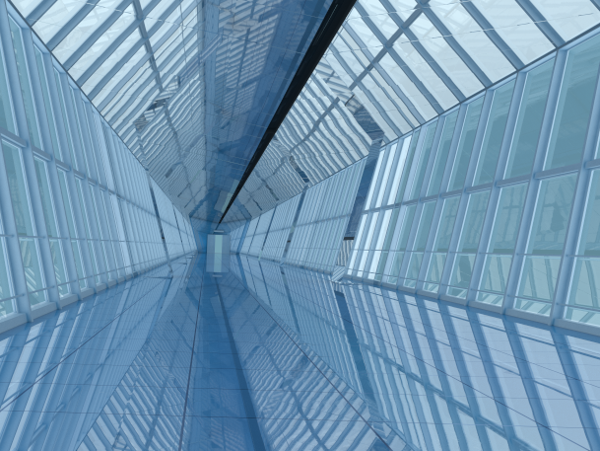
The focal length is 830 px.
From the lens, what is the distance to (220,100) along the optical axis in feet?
56.9

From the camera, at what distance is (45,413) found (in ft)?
16.2

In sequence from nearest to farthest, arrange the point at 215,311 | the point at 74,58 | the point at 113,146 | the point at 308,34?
the point at 308,34, the point at 215,311, the point at 74,58, the point at 113,146

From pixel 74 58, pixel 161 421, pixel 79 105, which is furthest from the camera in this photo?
pixel 79 105

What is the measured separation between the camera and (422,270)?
20.8 metres

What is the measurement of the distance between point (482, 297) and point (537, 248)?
2.62 m

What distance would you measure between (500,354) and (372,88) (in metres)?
8.04

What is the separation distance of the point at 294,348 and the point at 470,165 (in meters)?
11.3

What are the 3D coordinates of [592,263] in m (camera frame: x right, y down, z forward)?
(10.40, 1.15, 32.28)

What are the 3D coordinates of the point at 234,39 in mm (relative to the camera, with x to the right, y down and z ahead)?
(-921, -2607, 11894)

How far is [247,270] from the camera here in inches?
1368

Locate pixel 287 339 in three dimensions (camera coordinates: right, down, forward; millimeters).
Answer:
(-146, 1118, 9354)

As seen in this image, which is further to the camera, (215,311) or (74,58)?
(74,58)

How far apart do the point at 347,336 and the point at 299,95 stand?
6250mm

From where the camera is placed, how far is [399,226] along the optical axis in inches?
979

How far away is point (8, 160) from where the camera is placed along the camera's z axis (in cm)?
2265

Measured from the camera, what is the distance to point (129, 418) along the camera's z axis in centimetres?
493

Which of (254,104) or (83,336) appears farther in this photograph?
(254,104)

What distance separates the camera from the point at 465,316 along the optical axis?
13959 mm

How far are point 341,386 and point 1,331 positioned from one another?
4.08m

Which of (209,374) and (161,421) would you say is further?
(209,374)

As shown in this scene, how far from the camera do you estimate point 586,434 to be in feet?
16.9

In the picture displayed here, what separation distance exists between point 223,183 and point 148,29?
2758cm
